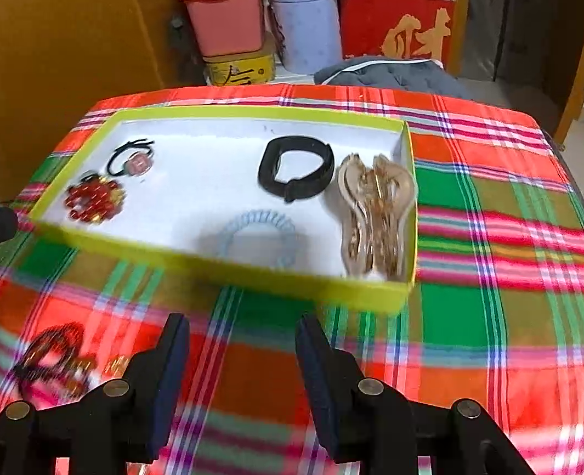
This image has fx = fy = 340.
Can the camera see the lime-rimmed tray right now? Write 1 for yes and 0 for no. 1
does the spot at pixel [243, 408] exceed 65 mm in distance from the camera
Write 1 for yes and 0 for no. 1
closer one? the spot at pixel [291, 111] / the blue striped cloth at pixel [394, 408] no blue striped cloth in view
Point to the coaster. no coaster in this image
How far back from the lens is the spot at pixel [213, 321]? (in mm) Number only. 189
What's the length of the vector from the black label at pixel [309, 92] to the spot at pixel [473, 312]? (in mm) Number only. black label not found
